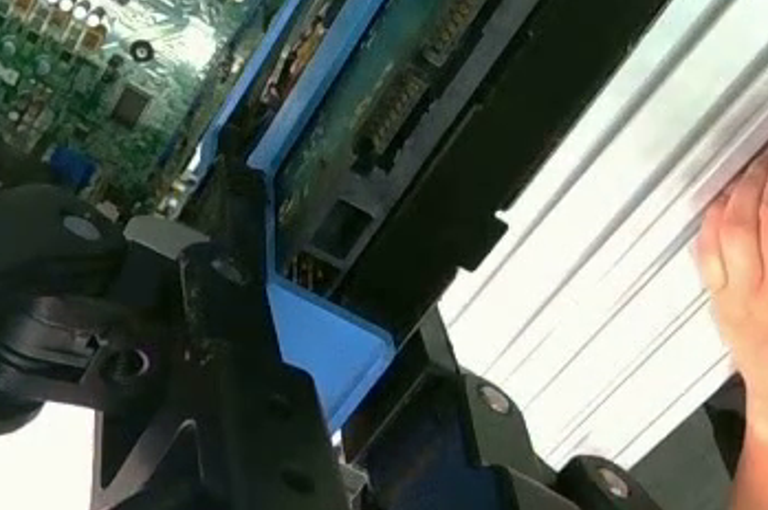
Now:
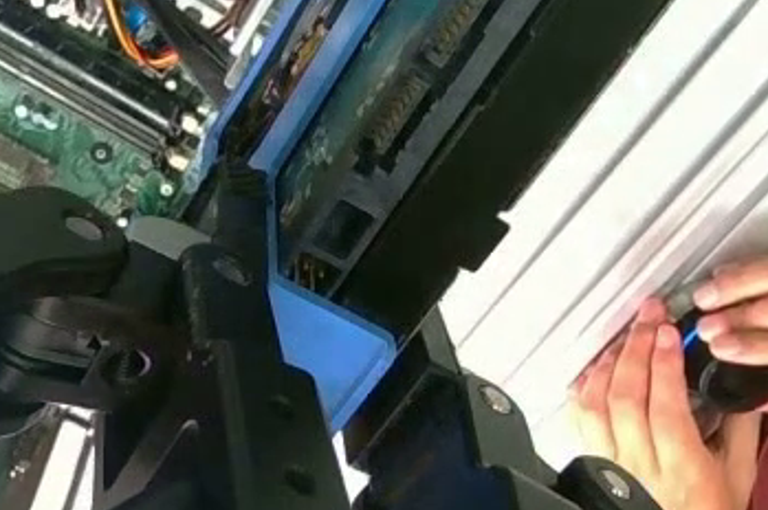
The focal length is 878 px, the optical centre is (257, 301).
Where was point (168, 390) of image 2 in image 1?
on the gripper
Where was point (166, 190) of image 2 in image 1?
out of view
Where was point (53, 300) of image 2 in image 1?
on the gripper
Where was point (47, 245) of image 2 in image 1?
on the gripper
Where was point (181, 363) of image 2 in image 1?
on the gripper
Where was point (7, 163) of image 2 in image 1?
out of view
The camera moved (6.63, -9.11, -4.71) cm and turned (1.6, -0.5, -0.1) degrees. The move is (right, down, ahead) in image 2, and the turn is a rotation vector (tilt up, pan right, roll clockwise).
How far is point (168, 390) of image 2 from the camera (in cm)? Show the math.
In image 1: it moves with the camera, so can't triangulate
Depth by eye ≈ 10.5 cm
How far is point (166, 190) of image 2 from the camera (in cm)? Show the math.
In image 1: out of view, so can't triangulate
Depth by eye ≈ 46.2 cm
